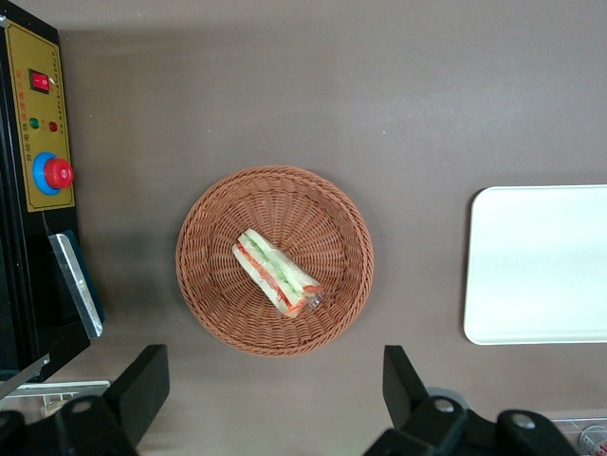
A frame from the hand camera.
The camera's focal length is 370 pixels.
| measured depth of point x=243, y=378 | 0.64 m |
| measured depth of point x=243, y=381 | 0.64 m |
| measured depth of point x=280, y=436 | 0.66 m |
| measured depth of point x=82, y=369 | 0.64 m |
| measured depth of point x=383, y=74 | 0.54 m |
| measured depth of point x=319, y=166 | 0.57 m |
